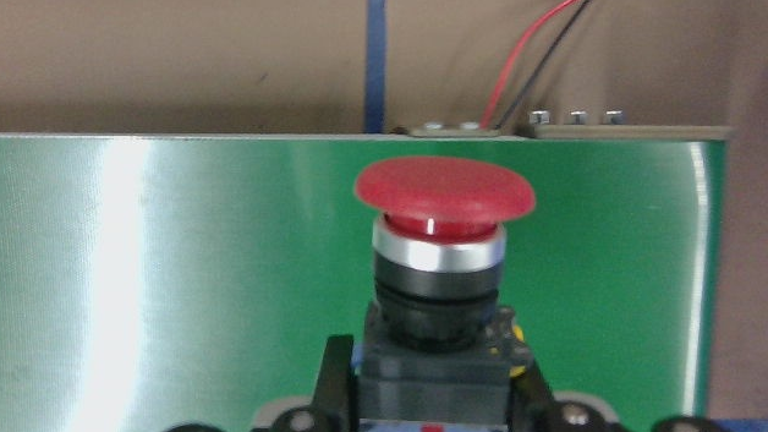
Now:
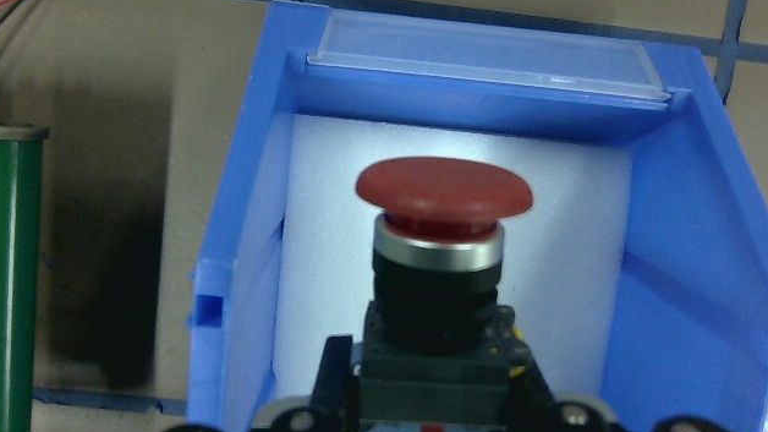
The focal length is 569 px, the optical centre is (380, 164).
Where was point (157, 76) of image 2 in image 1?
[714, 67]
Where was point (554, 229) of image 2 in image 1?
out of view
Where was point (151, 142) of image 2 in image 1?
hidden
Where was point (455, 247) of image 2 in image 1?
moved
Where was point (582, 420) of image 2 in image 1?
on the gripper
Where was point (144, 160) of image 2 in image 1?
hidden
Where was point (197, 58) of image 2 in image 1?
[756, 43]
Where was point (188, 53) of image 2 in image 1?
[747, 39]
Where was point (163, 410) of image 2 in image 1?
out of view
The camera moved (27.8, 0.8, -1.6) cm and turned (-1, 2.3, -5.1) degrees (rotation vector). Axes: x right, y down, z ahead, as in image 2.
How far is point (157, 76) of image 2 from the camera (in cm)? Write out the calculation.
In image 1: (714, 67)
Lens distortion: small
Corrected for the turn = (714, 67) rotated by (1, -2.3, 5.1) degrees = (692, 88)
Shift in x = 692 - 157 = 535 px
Pixels from centre = 692 - 380 = 312 px
Depth = (focal length × move right - pixels from centre × move ahead) / shift = (569 × 27.8 - 312 × (-1.6)) / 535 = (15818.2 - (-499.2)) / 535 = 16317.4 / 535 = 30.5 cm
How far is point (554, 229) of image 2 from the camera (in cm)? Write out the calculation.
In image 1: out of view, so can't triangulate
Depth by eye ≈ 29.0 cm
